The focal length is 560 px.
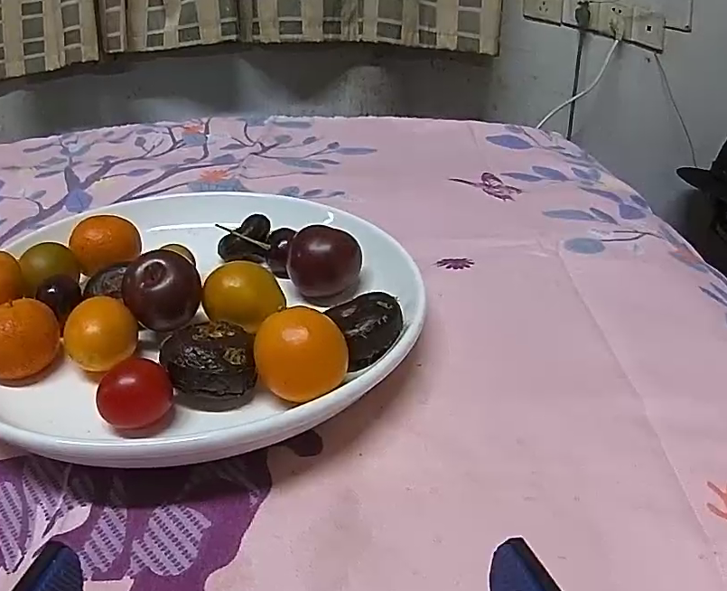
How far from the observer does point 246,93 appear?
1.108 metres

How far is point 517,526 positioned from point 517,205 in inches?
13.37

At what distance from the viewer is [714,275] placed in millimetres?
399

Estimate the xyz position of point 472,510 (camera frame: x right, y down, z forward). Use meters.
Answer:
(0.042, 0.077, 0.191)

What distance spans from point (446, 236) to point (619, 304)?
136 mm

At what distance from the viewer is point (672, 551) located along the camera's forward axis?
171mm

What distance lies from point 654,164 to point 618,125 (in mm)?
134

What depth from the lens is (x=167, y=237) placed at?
36.2cm

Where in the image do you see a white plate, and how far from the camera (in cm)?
(32, 413), 21.0 cm

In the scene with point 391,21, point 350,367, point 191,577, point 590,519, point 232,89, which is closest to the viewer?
point 191,577

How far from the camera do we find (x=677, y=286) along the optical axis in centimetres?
35.5

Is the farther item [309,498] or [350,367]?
[350,367]

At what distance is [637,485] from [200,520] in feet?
0.573

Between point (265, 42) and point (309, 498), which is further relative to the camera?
point (265, 42)

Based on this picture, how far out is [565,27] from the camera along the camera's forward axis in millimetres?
1053

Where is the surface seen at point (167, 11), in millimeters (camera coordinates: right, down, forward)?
(-350, -567, 931)

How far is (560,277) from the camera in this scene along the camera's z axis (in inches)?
13.85

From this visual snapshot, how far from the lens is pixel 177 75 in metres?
1.078

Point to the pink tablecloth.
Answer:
[466, 503]
